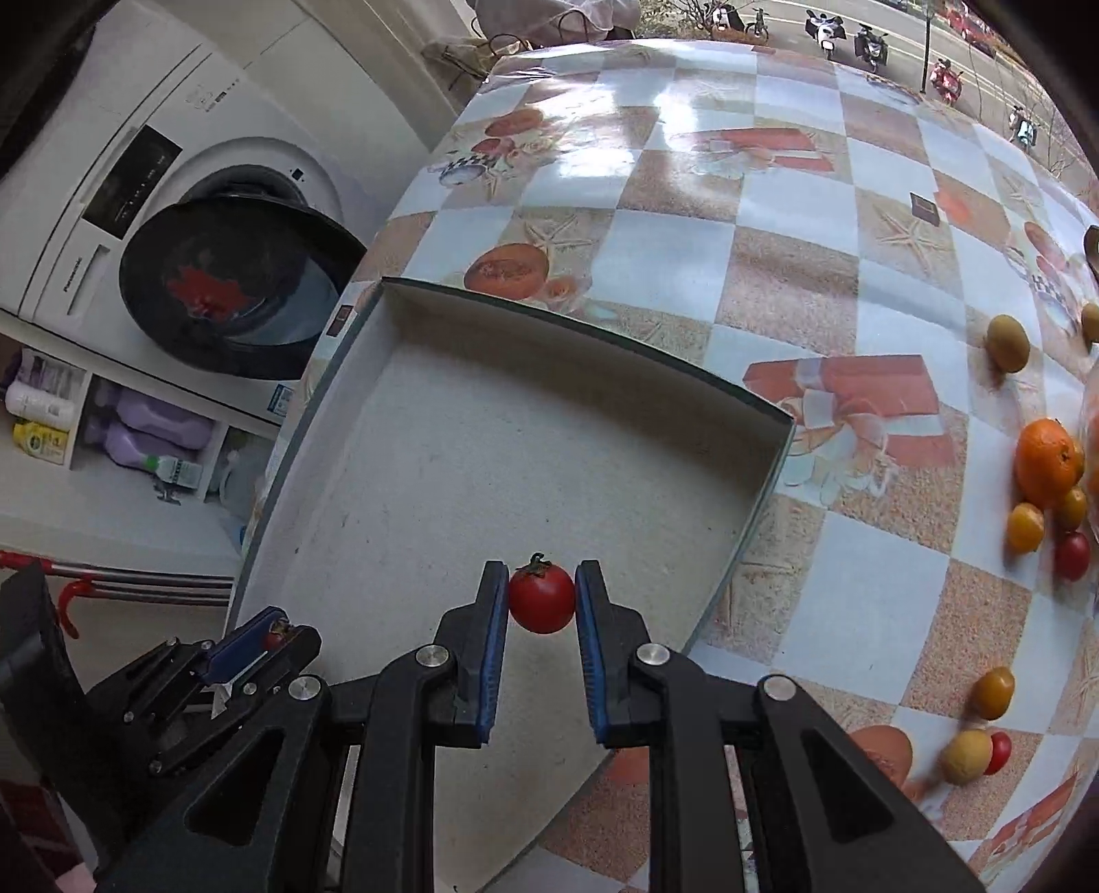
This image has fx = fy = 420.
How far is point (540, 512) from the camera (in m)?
0.175
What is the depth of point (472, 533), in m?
0.184
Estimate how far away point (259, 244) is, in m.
0.401
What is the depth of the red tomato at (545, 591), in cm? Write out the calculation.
Real size ≈ 2.1 cm
Edge pixels: (520, 625), (562, 569)
Size in pixels = √((562 - 520)² + (625 - 569)²) = 70 px
Depth = focal length × real size / size in pixels = 420 × 2.1 / 70 = 12.6 cm
